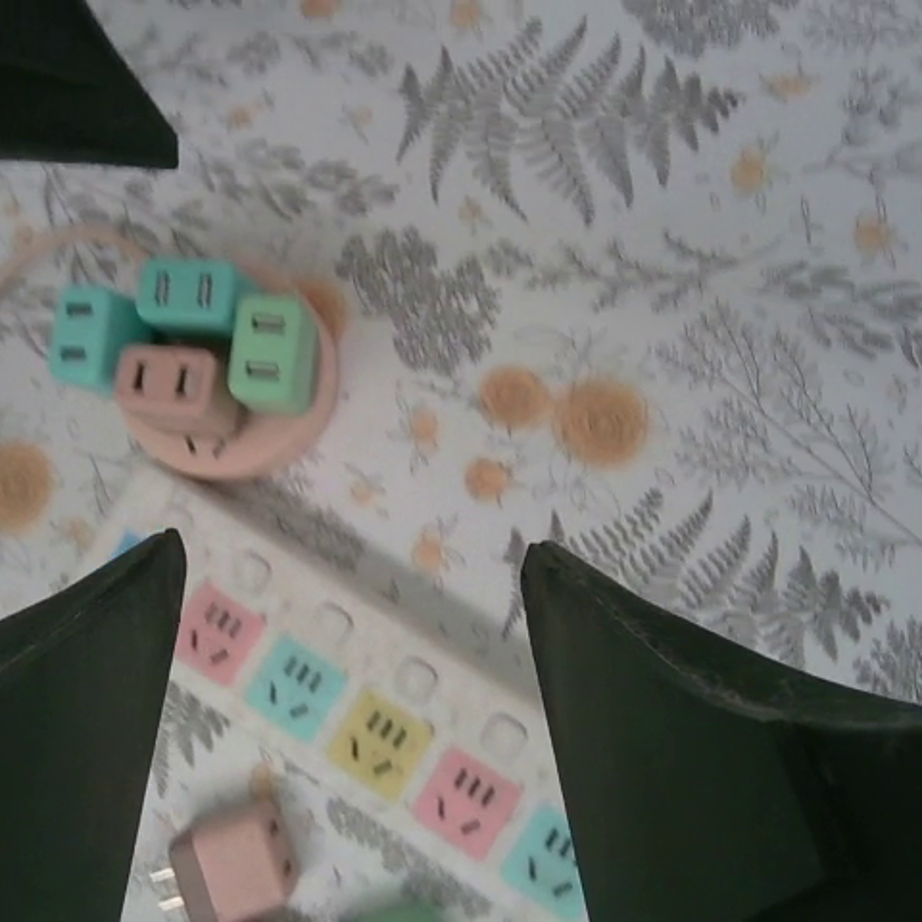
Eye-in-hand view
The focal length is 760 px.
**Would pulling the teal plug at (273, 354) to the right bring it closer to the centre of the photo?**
yes

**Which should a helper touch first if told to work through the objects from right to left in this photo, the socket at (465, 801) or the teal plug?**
the socket

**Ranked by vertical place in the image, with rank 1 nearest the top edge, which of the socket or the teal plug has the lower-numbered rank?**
the teal plug

